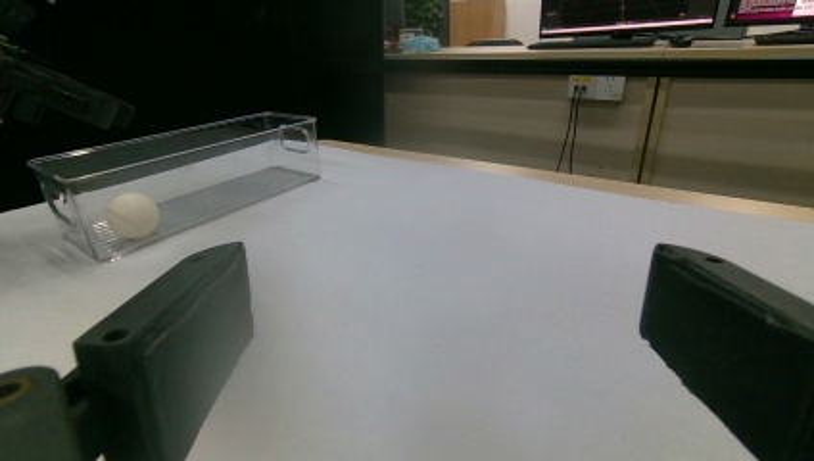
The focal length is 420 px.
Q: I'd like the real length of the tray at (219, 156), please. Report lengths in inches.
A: 10.0 in, roughly.
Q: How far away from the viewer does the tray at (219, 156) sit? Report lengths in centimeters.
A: Its depth is about 40.4 cm.
